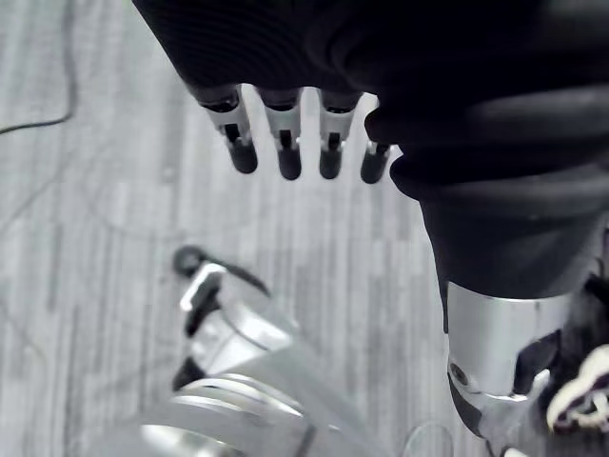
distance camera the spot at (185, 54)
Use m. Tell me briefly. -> 0.081 metres, roughly.
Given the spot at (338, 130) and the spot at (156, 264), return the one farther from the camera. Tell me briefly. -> The spot at (156, 264), I'd say.
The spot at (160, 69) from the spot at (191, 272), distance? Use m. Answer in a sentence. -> I'd say 0.427 metres.
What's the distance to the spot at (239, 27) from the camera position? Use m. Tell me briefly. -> 0.068 metres or so.
